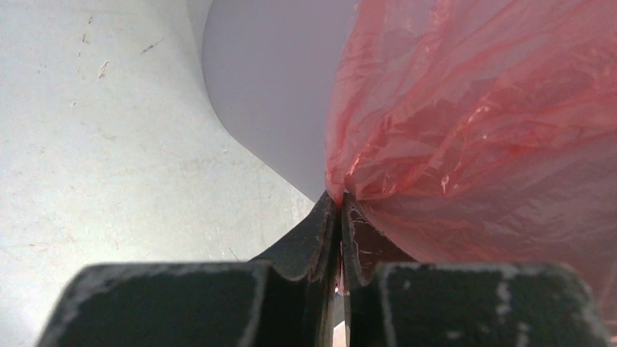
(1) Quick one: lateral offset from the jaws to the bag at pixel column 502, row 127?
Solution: I'd say 8.6cm right.
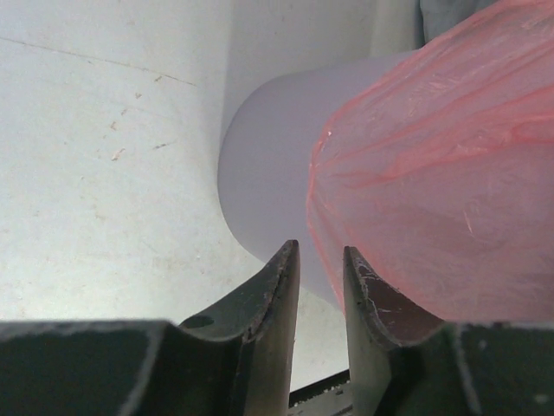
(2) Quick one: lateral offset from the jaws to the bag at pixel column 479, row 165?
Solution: I'd say 6.0cm right.
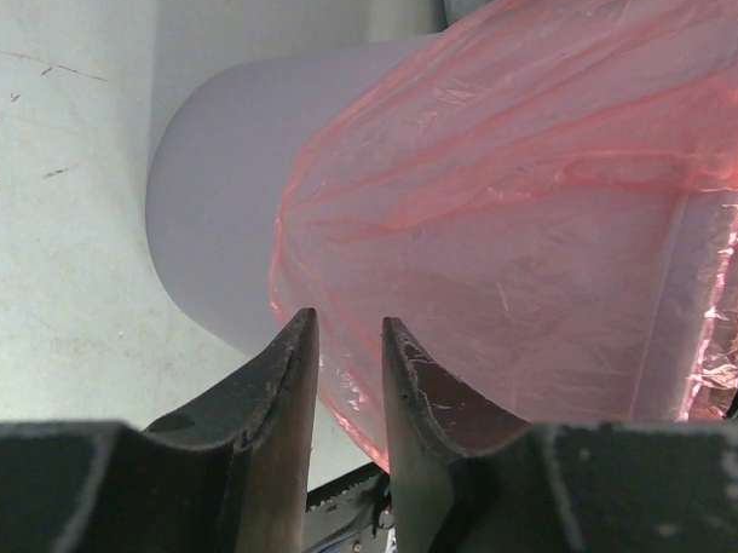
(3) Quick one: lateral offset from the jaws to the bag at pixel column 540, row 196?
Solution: I'd say 5.1cm right.
